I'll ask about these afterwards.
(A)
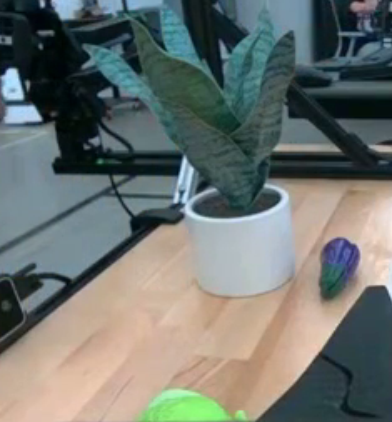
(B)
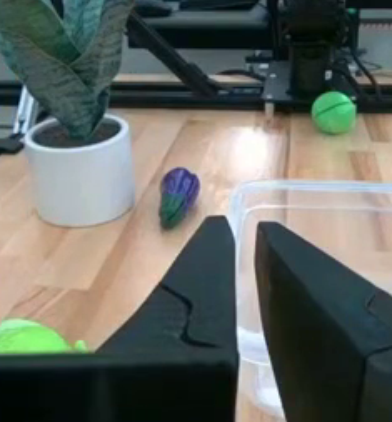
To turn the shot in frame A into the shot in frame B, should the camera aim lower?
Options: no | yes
yes
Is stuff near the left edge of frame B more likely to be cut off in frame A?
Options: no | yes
no
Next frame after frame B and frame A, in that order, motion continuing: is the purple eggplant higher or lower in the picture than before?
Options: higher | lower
lower
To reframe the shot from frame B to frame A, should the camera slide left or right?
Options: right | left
left
